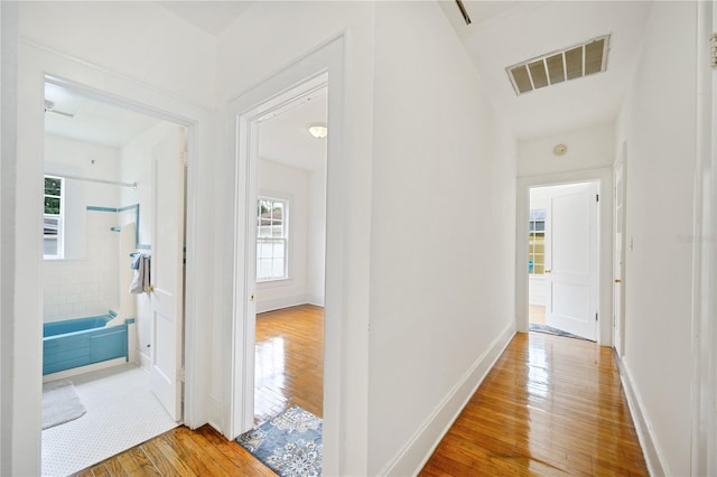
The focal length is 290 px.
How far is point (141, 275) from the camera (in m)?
2.596
